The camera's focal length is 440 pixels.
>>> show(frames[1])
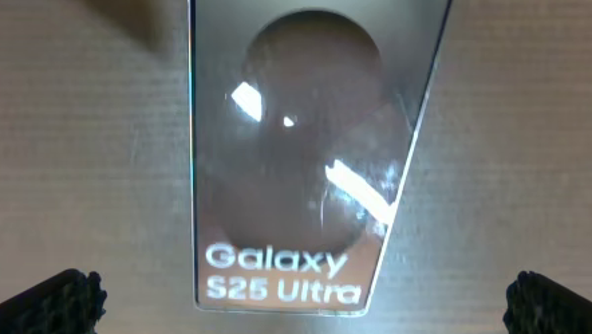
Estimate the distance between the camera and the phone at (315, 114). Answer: 144 millimeters
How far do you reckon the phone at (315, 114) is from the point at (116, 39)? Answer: 68 millimeters
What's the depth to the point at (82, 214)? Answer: 173 millimeters
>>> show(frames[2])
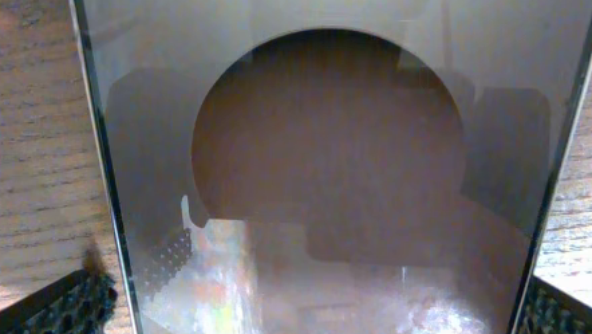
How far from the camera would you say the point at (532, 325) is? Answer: 90 millimeters
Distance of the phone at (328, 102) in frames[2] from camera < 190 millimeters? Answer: yes
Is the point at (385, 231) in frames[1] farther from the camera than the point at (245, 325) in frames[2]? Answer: yes
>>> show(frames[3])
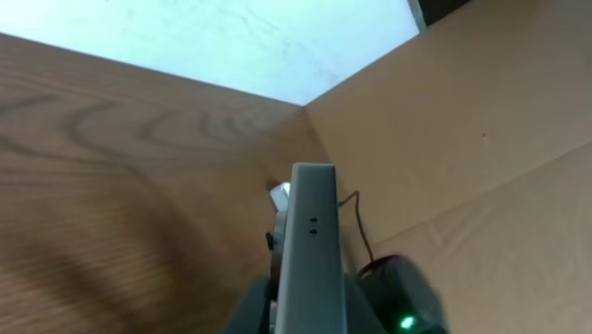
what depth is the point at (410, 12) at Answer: 892 millimeters
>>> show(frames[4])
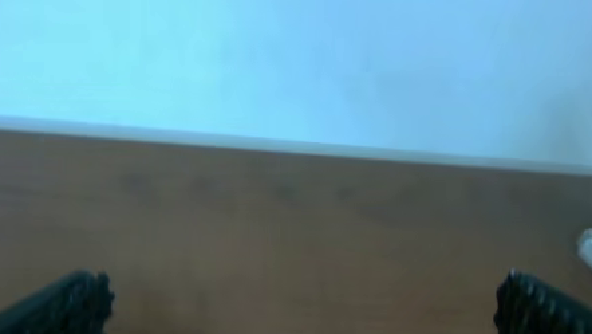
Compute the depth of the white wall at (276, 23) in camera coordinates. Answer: 575 millimeters
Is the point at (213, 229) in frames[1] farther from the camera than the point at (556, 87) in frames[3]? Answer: no
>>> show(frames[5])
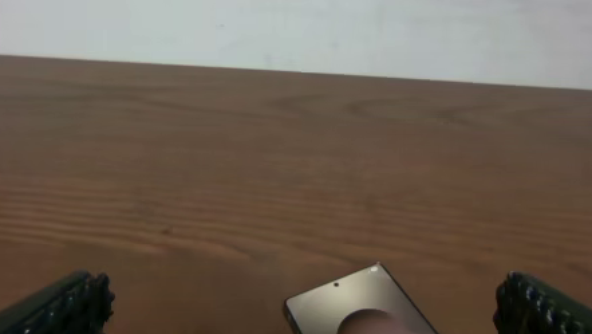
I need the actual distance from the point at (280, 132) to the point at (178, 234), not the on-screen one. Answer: 175 millimeters
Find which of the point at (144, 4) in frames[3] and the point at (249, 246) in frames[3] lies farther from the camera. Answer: the point at (249, 246) in frames[3]
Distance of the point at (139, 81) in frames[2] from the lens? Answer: 77 millimeters
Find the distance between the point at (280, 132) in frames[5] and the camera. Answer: 473 millimeters
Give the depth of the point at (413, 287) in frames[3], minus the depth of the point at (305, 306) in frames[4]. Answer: -128 millimeters
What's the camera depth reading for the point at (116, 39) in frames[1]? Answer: 136 millimeters
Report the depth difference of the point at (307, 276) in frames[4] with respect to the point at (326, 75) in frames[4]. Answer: -141 millimeters
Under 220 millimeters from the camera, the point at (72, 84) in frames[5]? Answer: no
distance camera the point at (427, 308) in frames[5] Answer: 294 millimeters
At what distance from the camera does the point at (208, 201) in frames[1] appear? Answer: 162 millimeters
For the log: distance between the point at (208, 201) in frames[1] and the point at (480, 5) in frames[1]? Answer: 115 millimeters
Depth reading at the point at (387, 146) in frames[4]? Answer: 738 millimeters
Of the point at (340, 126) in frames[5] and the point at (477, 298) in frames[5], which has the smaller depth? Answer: the point at (477, 298) in frames[5]
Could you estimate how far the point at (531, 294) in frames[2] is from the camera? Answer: 91 millimeters
